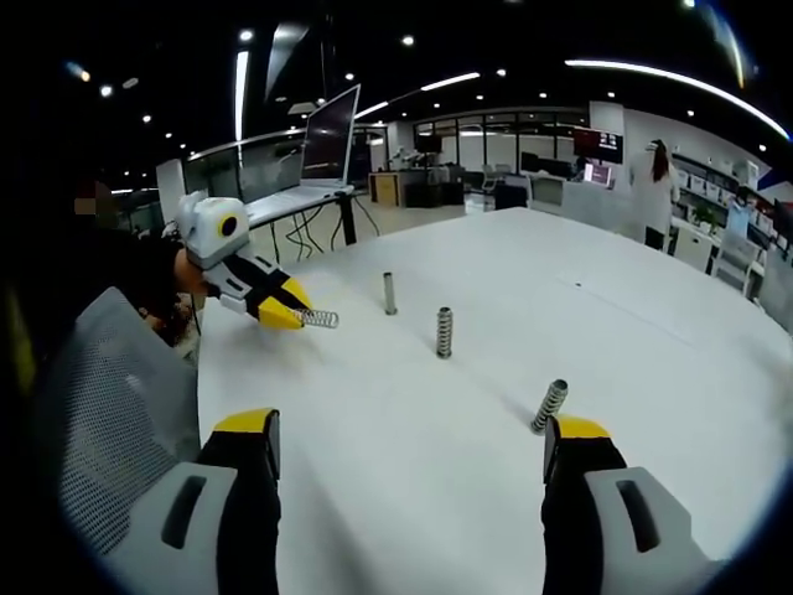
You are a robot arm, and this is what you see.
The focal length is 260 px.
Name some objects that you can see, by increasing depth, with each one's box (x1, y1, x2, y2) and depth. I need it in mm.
white desk: [245, 186, 356, 245], 470 mm
black computer monitor: [301, 86, 359, 185], 528 mm
black computer monitor: [574, 129, 623, 164], 2098 mm
black computer monitor: [537, 157, 574, 180], 3957 mm
black computer monitor: [520, 151, 539, 172], 4161 mm
black computer monitor: [416, 135, 442, 154], 4589 mm
white chair: [481, 165, 498, 193], 5303 mm

